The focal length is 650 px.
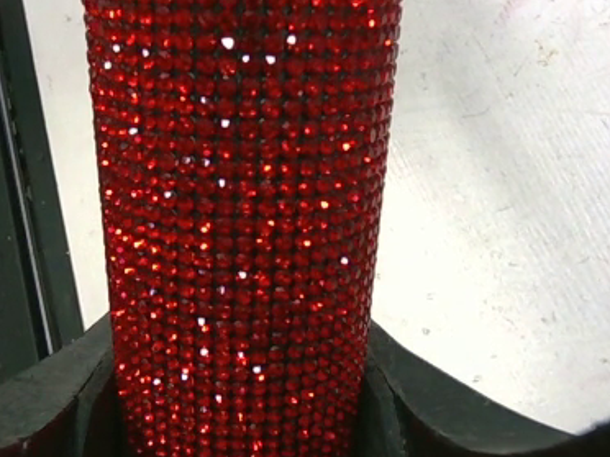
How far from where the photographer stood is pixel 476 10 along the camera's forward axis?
45.9 cm

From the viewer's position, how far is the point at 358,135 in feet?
0.268

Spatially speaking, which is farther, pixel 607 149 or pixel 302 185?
pixel 607 149

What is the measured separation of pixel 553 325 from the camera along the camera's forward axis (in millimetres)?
374

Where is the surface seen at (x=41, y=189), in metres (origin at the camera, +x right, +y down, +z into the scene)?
(-0.197, -0.030, 0.470)

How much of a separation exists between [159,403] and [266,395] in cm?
1.4

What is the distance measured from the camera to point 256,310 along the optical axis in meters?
0.081

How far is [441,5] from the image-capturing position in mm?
465

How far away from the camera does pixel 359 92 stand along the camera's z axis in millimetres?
80

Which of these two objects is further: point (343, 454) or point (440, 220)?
point (440, 220)

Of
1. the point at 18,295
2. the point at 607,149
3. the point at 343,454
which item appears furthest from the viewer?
the point at 18,295

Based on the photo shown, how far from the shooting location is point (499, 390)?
366mm

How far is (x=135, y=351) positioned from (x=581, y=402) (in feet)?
1.082

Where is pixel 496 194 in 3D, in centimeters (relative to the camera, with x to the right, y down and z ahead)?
(11.7, -2.1, 40.8)

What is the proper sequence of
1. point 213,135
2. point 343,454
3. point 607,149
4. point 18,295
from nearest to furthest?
point 343,454, point 213,135, point 607,149, point 18,295

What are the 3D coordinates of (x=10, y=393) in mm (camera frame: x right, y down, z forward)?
(-39, 22, 83)

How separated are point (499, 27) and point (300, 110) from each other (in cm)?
41.6

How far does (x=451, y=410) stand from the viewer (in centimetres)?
8.7

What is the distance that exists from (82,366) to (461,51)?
40.7cm

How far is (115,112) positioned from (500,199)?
0.358m

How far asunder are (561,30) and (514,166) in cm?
10.6

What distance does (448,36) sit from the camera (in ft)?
1.492

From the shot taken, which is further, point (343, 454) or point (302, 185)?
point (302, 185)
